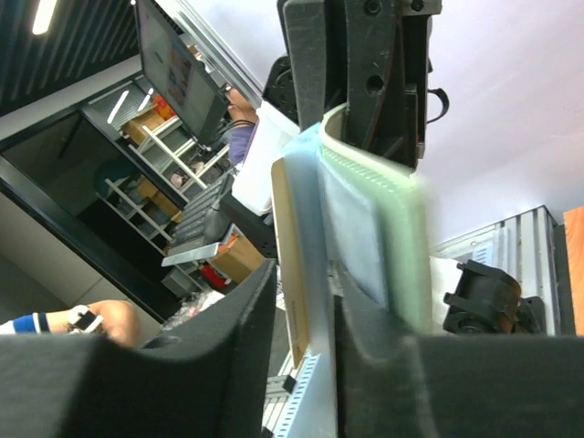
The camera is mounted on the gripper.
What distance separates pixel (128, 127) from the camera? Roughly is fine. 4.30 metres
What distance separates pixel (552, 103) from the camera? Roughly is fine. 0.55 metres
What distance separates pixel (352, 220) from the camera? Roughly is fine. 0.11 metres
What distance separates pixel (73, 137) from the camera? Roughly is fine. 4.43 metres
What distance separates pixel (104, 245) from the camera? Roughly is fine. 4.17 metres
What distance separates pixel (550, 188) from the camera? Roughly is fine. 0.63 metres
